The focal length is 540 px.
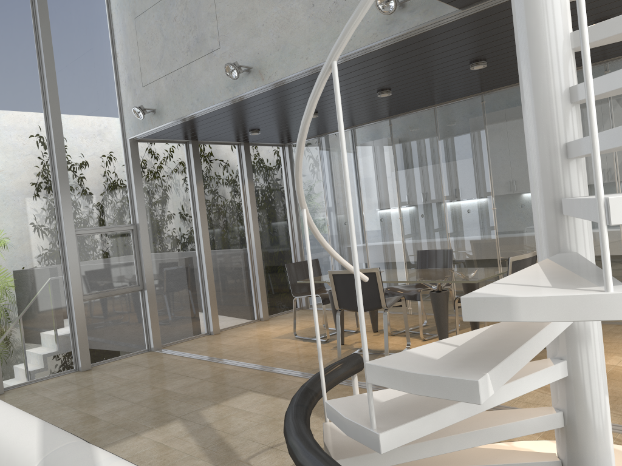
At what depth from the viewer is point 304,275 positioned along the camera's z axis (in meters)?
6.84

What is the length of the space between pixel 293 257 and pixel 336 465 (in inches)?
284

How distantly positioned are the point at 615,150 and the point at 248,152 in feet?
21.9

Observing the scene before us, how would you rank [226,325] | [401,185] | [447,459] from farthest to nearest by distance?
1. [226,325]
2. [401,185]
3. [447,459]

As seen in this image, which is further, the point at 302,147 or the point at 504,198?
the point at 504,198

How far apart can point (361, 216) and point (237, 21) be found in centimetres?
355

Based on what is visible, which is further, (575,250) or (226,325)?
(226,325)

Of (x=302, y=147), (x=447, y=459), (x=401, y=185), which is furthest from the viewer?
(x=401, y=185)

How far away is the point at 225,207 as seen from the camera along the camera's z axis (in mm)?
7858

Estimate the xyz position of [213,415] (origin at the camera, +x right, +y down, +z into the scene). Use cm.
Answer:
(-76, 142, 419)

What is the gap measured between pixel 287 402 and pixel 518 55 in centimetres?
318

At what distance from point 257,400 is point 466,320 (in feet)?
11.3

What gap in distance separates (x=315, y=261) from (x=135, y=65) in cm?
326

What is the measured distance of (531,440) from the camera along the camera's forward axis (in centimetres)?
315

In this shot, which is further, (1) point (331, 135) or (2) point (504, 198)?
(1) point (331, 135)

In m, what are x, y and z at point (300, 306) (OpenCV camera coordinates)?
(-0.17, 1.20, 8.81)

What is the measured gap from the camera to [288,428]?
194cm

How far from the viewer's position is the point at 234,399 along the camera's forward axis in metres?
4.52

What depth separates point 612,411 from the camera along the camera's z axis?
3.44 m

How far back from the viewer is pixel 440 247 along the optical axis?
22.9 feet

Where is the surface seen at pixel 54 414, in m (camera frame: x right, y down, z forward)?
(-2.21, 1.57, 4.64)

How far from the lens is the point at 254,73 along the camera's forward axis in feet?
16.4

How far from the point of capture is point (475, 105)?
6412 mm
